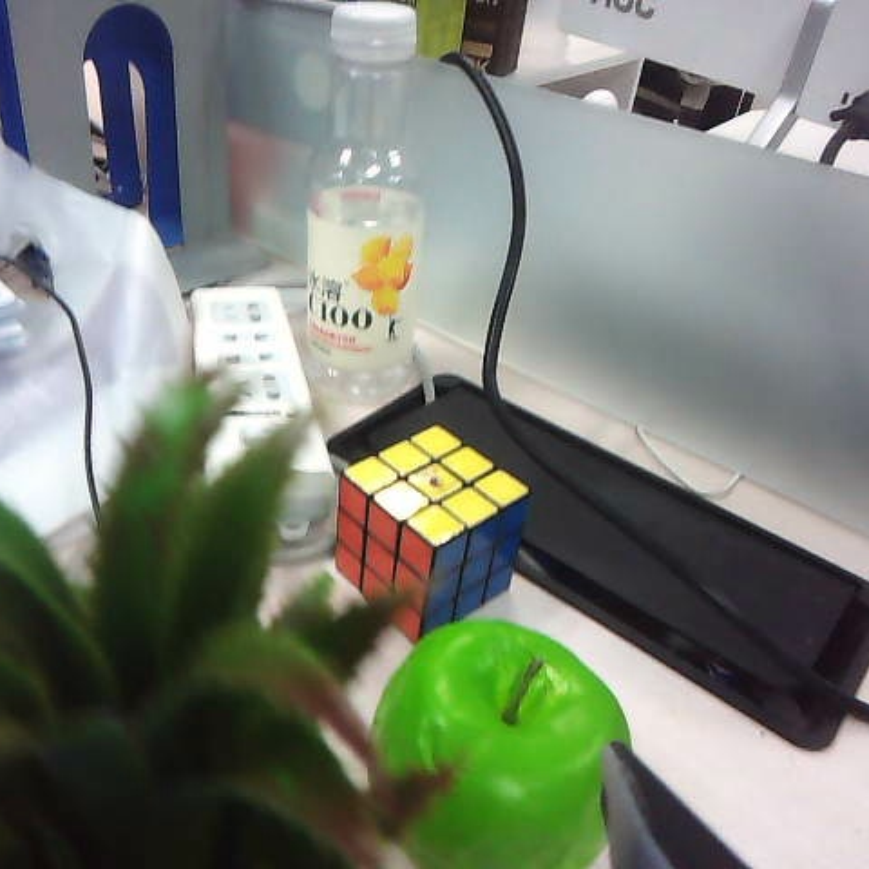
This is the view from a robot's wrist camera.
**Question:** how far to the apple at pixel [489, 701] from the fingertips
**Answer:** 6.4 inches.

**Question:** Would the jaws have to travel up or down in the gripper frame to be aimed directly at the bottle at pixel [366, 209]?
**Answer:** Down.

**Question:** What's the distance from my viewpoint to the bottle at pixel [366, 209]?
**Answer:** 16.5 inches.

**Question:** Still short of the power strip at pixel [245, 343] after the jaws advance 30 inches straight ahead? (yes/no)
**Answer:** No.

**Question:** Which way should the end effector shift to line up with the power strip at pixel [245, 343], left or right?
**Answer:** Left.

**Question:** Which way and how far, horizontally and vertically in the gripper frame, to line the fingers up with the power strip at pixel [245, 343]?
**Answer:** Left by 2.4 inches, down by 4.5 inches.

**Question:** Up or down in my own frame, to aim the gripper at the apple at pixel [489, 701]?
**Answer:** Down.

